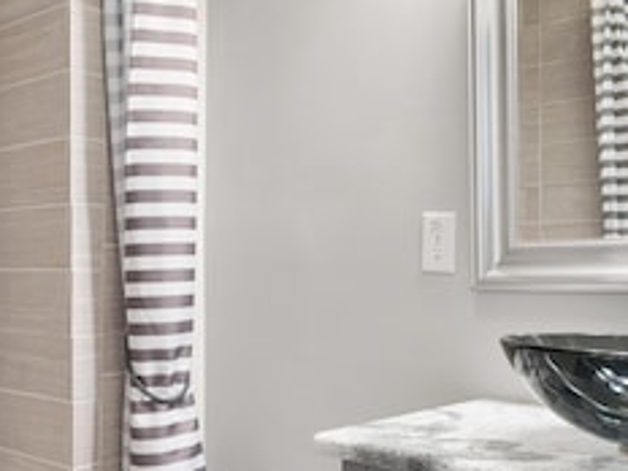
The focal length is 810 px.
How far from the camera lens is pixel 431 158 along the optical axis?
1594 mm

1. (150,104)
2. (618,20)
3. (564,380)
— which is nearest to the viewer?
(564,380)

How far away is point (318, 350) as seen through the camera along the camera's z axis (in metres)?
1.77

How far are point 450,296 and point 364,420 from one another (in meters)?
0.34

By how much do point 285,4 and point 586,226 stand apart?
871mm

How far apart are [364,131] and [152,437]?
0.79 meters

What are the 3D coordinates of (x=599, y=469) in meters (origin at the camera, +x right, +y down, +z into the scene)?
(0.34, 0.28, 0.94)

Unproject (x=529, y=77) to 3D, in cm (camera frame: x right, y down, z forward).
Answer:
(39, -28, 145)

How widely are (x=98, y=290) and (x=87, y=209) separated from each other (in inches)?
7.0

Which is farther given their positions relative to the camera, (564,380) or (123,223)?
(123,223)

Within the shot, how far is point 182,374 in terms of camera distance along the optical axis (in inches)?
68.8

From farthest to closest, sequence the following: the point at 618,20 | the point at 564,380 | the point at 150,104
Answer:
the point at 150,104 > the point at 618,20 > the point at 564,380

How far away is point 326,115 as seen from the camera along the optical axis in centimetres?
177

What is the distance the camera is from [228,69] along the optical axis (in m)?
1.98

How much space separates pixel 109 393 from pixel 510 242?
932 millimetres

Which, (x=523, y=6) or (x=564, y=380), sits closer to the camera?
(x=564, y=380)

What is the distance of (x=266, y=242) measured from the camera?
1.88m

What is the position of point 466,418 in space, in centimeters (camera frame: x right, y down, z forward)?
(25, 30, 130)

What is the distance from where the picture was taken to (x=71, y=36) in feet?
5.74

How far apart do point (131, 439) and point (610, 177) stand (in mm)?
1100

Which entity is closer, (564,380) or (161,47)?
(564,380)

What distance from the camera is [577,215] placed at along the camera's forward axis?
1.38 m

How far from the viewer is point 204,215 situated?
2.02m
